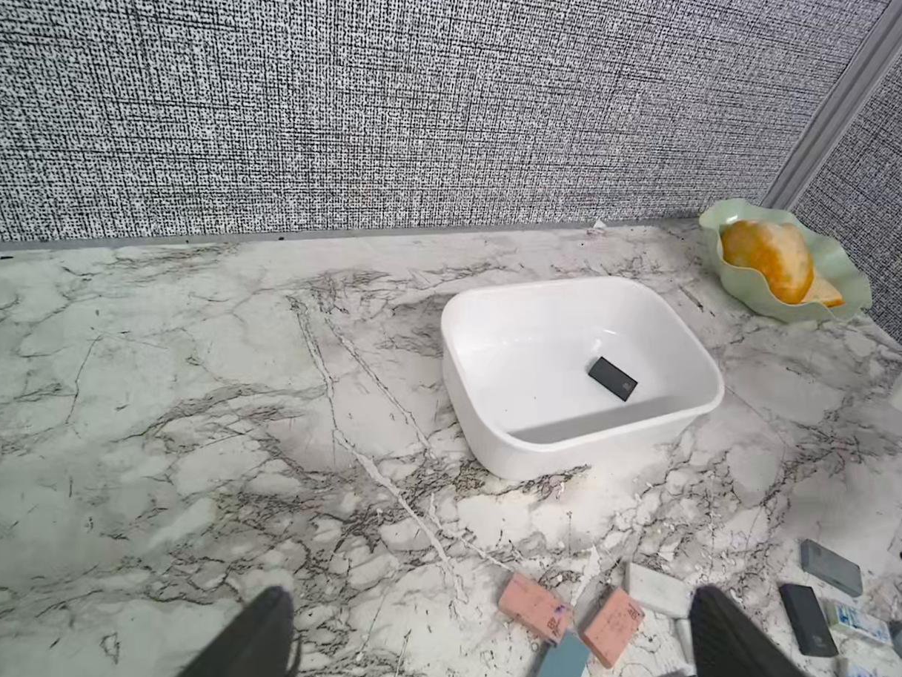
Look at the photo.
1. Tell me whether the pink eraser at column 548, row 617 sits left of the fingers.
nope
2. sideways offset the black eraser at column 617, row 382 vs gripper
I need it in cm.
For the black eraser at column 617, row 382: 13.0 cm to the right.
3. What distance separates the black eraser at column 617, row 382 from the camera (cm)?
I'd say 48.2 cm.
4. How far ahead of the fingertips is the pink eraser at column 548, row 617, measured along the gripper's pointing direction (cm)?
14.8 cm forward.
